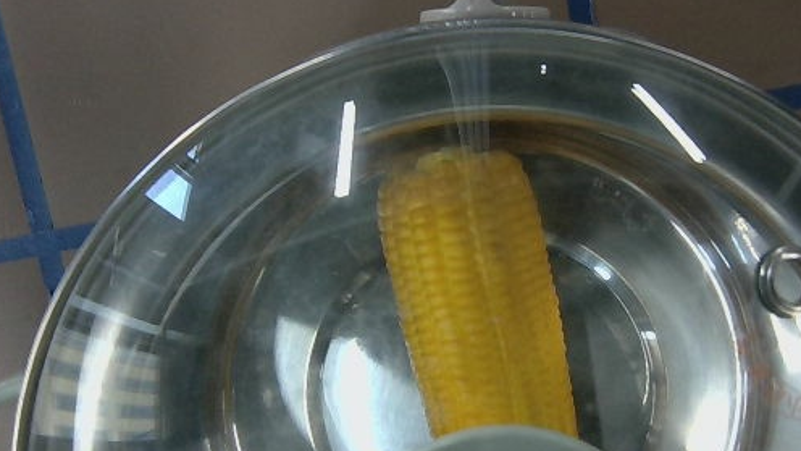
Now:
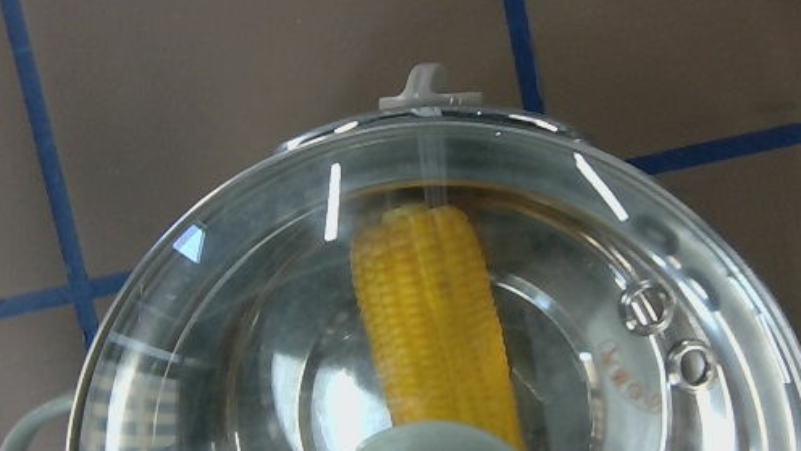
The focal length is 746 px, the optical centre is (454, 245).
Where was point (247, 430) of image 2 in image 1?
[246, 412]
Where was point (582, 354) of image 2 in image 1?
[644, 333]
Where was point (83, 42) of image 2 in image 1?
out of view
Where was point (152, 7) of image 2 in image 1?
out of view
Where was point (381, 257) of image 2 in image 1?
[420, 210]
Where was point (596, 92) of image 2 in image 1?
[660, 24]
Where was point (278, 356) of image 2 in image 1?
[285, 326]
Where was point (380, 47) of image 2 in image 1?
out of view
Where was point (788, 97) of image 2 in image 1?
out of view
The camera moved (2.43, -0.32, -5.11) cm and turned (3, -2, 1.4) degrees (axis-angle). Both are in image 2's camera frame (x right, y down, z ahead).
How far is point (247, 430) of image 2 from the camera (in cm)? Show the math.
Same point in image 1: (246, 412)
Lens distortion: small
Without the rotation = (246, 412) rotated by (-3, 2, -1.4) degrees = (276, 457)
Disparity in x = 276 - 247 = 29 px
Pixels from centre = 276 - 454 = -178 px
Depth = (focal length * move right - pixels from centre * move ahead) / disparity = (746 * 2.43 - (-178) * (-5.11)) / 29 = (1812.78 - 909.58) / 29 = 903.2 / 29 = 31.1 cm
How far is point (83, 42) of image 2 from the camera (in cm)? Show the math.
Same point in image 1: out of view, so can't triangulate
Depth: about 36.4 cm
